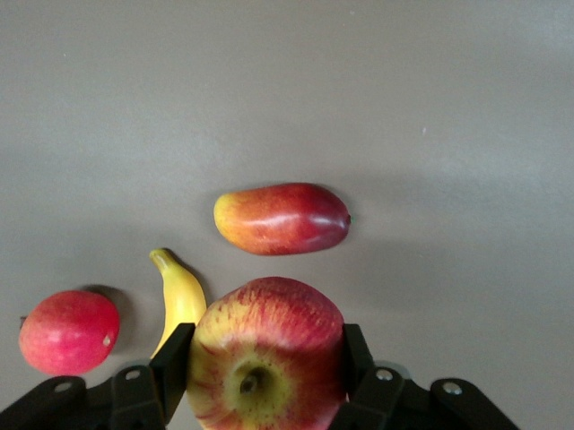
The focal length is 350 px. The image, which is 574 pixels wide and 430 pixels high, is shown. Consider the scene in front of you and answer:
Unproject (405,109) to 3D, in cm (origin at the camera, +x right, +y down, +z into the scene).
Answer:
(11.1, -10.5, 33.2)

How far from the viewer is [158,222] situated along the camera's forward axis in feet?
1.15

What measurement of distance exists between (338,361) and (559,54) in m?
0.36

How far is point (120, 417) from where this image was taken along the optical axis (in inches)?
3.36

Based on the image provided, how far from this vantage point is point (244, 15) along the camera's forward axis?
322 mm

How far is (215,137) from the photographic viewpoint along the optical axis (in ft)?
1.11

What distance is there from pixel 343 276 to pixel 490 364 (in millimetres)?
185

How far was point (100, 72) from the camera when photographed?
1.085 ft

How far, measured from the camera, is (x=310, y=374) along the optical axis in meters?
0.13

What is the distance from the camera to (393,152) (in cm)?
33.7

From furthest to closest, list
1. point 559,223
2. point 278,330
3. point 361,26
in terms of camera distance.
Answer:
point 559,223 → point 361,26 → point 278,330

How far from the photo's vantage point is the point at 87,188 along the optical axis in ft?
1.14

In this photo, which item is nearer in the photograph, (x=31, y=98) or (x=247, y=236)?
(x=247, y=236)

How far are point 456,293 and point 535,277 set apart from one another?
81 millimetres

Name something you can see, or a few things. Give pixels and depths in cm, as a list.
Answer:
- round fruit (68,331): 29.7 cm
- mango-like fruit (282,219): 29.2 cm
- apple (265,354): 13.2 cm

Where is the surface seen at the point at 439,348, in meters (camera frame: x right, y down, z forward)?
(0.158, 0.137, 0.364)

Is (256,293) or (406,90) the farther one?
(406,90)

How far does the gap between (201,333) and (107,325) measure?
232 mm
